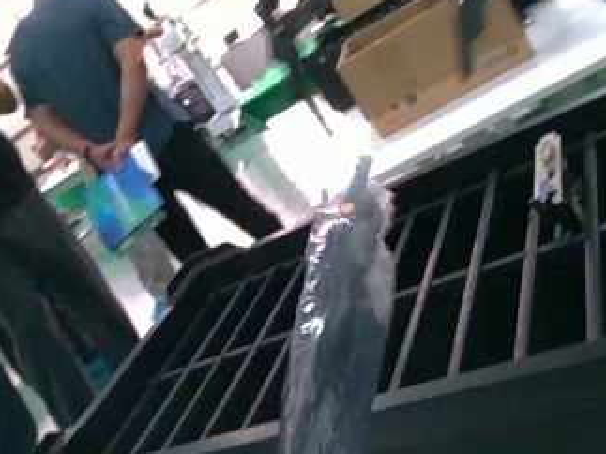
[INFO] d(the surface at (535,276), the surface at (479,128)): 72 centimeters
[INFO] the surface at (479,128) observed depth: 116 centimeters
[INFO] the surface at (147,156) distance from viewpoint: 232 centimeters
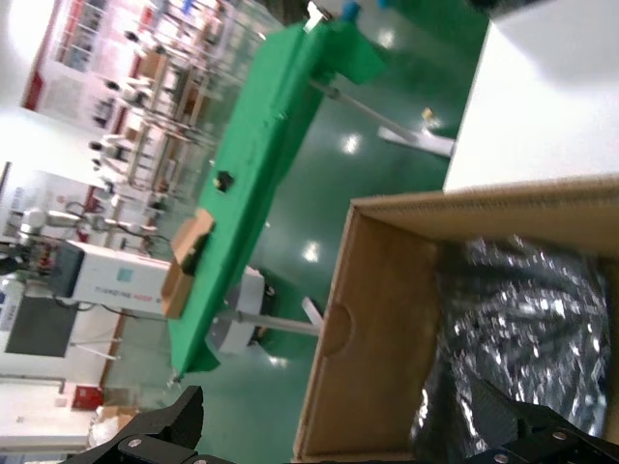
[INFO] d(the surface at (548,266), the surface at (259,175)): 91 centimeters
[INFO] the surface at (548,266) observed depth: 27 centimeters
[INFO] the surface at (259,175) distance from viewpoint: 111 centimeters
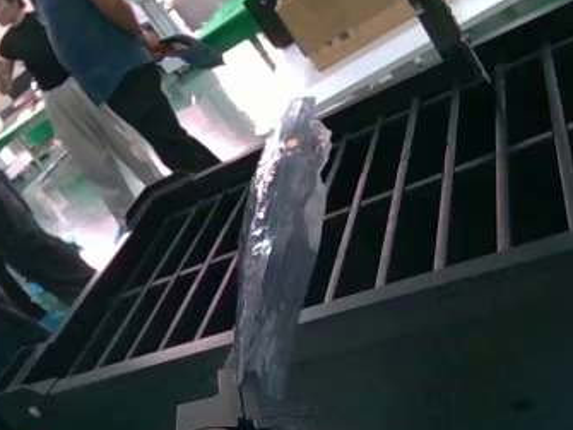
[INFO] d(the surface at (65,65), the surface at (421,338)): 216 centimeters
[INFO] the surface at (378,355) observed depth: 41 centimeters
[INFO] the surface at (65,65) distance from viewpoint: 228 centimeters
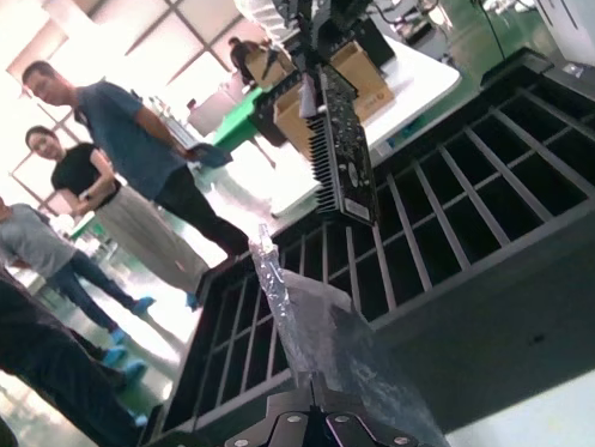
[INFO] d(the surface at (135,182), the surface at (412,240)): 199 centimeters
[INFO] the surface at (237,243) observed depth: 249 centimeters
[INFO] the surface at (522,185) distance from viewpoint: 45 centimeters
